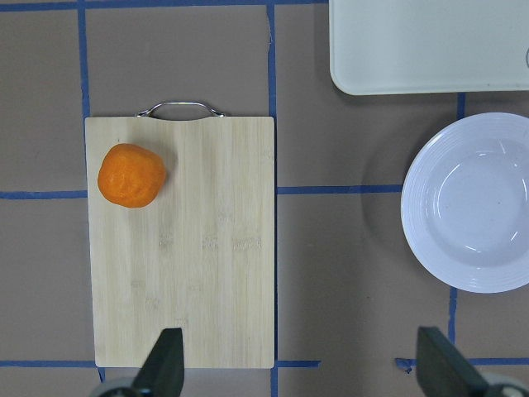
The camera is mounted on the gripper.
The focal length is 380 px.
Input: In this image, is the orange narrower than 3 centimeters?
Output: No.
